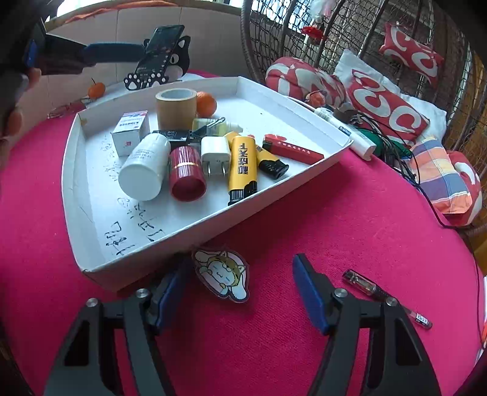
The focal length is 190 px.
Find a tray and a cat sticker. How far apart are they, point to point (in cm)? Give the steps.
Tray: at (120, 237), depth ≈ 12.1 cm
Cat sticker: at (222, 271), depth ≈ 11.0 cm
Offset in the image plane ≈ 8.2 cm
Depth offset = 12.1 - 11.0 = 1.1 cm
Total distance = √(offset in the image plane² + depth offset²) = √(8.2² + 1.1²) = 8.3 cm
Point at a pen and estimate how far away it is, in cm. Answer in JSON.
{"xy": [354, 278], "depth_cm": 12.2}
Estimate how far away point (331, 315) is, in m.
0.064
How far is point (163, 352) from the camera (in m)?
0.081
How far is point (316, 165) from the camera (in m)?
0.154
